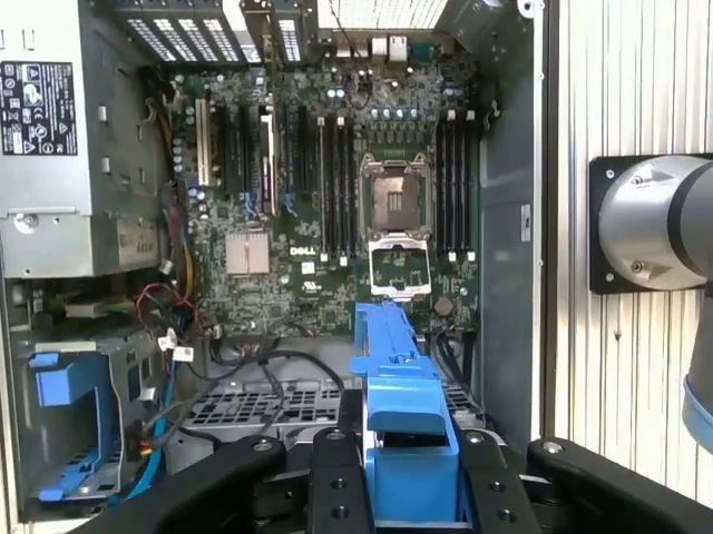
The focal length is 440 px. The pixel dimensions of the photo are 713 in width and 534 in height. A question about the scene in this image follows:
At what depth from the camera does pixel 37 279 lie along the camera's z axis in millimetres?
336

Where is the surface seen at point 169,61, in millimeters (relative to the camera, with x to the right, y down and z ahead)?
(-188, -207, 431)

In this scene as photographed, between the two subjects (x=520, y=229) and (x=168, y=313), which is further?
(x=168, y=313)

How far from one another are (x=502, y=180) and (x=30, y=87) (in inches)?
15.13

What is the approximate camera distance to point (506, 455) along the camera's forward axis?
0.106 meters

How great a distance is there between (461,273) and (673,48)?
360 mm

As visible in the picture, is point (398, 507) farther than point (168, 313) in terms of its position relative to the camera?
No

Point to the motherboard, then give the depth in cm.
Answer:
(333, 211), 46.2 cm

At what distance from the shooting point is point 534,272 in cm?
33.1

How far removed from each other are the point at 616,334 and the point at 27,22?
0.634 meters

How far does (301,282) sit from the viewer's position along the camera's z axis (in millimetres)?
468

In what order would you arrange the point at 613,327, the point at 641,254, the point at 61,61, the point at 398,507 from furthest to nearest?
1. the point at 613,327
2. the point at 641,254
3. the point at 61,61
4. the point at 398,507

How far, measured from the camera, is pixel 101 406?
371 mm

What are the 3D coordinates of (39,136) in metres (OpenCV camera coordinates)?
(-0.223, -0.093, 0.302)

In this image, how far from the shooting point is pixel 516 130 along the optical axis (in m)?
0.376

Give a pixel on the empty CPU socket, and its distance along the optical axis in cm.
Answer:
(390, 190), 46.5 cm

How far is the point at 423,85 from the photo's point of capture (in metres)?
0.458

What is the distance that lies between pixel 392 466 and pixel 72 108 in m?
0.333

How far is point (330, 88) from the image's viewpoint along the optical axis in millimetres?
451
